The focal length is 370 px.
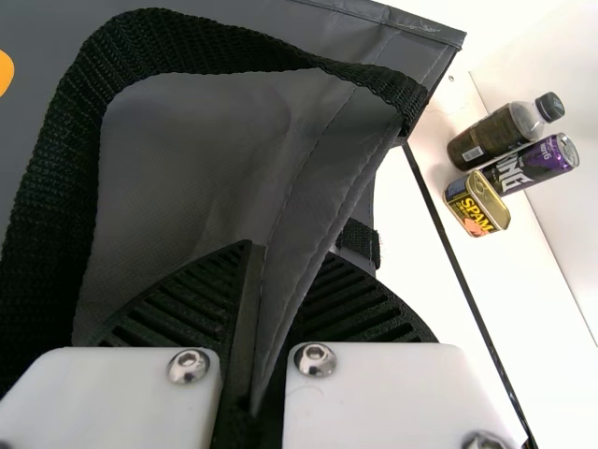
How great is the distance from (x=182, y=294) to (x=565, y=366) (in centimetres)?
71.9

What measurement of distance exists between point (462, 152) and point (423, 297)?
0.257 meters

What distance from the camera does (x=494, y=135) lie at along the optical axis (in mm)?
538

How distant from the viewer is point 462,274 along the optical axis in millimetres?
523

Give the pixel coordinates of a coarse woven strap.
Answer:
(186, 41)

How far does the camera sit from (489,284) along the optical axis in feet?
1.802

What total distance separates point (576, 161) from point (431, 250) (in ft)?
0.779

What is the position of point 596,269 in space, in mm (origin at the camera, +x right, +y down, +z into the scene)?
(527, 90, 639)

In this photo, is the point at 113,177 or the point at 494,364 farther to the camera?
the point at 494,364

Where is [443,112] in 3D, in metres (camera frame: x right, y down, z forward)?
(0.251, -0.185, 0.632)

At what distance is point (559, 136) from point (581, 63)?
0.199 m

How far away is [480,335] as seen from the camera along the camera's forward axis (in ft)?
1.652

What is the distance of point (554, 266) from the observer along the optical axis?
67.2 cm

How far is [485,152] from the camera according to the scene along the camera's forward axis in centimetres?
55.6

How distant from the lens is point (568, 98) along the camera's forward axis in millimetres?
617

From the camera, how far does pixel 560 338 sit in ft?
1.996

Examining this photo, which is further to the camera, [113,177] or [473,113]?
[473,113]

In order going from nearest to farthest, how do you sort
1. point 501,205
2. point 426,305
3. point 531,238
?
point 426,305, point 501,205, point 531,238
